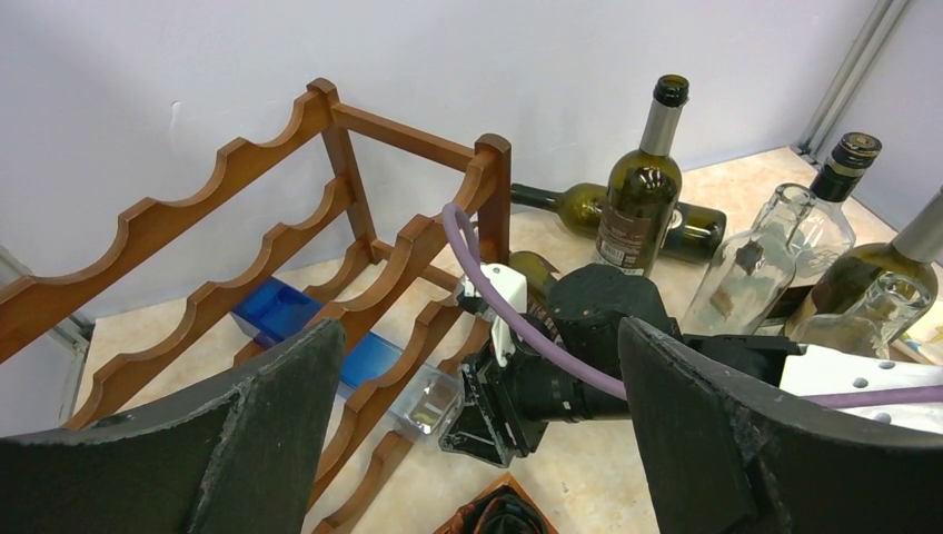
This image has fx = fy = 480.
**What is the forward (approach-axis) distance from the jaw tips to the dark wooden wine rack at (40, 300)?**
115 millimeters along the approach axis.

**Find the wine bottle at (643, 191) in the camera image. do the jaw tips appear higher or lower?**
The jaw tips are lower in the camera image.

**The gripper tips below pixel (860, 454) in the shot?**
No.

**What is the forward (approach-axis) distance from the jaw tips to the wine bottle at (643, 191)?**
289 millimeters along the approach axis.

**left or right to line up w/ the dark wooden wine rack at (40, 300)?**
The dark wooden wine rack at (40, 300)? left.

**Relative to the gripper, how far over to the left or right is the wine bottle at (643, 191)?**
Roughly 165 millimeters right.

